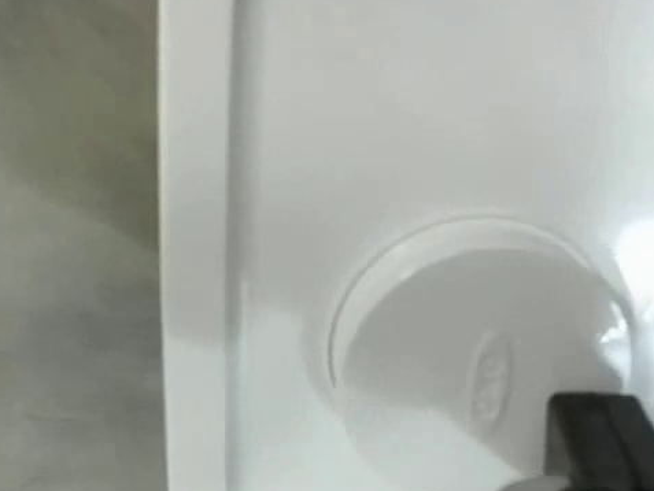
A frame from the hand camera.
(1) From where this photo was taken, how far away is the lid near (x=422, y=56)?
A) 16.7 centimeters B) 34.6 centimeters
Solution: A) 16.7 centimeters
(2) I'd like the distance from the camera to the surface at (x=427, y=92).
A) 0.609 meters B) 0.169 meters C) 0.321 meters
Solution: B) 0.169 meters
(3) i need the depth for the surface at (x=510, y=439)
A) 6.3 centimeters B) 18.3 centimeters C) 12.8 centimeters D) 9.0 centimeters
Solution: B) 18.3 centimeters
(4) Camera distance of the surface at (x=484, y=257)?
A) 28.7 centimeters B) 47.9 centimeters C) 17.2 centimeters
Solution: C) 17.2 centimeters
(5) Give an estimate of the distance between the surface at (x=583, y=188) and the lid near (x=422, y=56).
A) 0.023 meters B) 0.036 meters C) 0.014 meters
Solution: B) 0.036 meters
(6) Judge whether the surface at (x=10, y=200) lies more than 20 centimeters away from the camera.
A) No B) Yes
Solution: B) Yes
